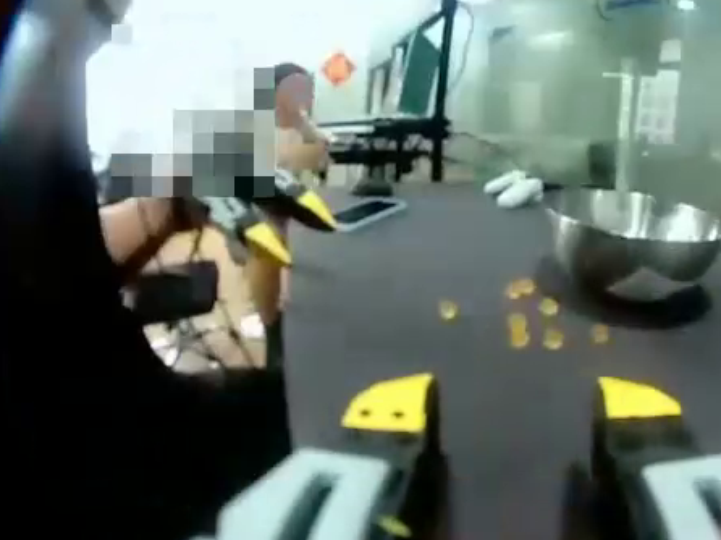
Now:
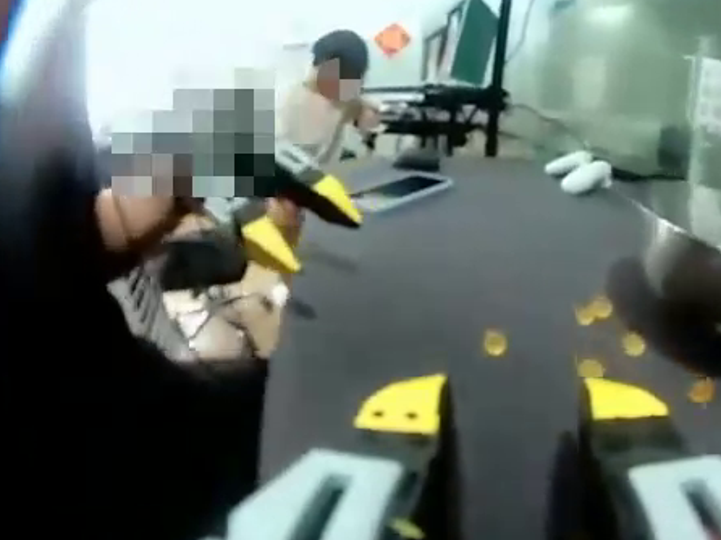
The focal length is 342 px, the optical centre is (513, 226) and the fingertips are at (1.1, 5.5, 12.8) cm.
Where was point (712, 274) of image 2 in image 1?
[600, 249]
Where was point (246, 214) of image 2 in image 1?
[246, 221]
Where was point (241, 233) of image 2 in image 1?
[244, 236]
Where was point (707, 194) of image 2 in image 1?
[604, 195]
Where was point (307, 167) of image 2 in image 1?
[292, 184]
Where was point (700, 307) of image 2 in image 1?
[596, 276]
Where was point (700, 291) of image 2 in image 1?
[593, 263]
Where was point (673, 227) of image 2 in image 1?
[572, 221]
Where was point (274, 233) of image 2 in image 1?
[270, 234]
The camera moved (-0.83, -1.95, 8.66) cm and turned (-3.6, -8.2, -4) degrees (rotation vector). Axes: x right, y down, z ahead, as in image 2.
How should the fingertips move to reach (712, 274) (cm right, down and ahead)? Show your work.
Match in image 1: (600, 249)
Lens distortion: too large to triangulate
Estimated depth ≈ 16.9 cm
Right of the camera ≈ 11.2 cm
Down from the camera ≈ 2.7 cm
From the fingertips = (right, down, depth) - fingertips = (11.2, 2.7, 16.9) - (1.1, 5.5, 12.8) = (10.1, -2.8, 4.1) cm
Is that point where the fingertips would close? no
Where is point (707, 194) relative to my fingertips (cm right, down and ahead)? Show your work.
Match in image 1: (604, 195)
Lens distortion: too large to triangulate
Estimated depth ≈ 30.1 cm
Right of the camera ≈ 19.3 cm
Down from the camera ≈ -3.1 cm
From the fingertips = (right, down, depth) - fingertips = (19.3, -3.1, 30.1) - (1.1, 5.5, 12.8) = (18.2, -8.6, 17.3) cm
Is that point where the fingertips would close? no
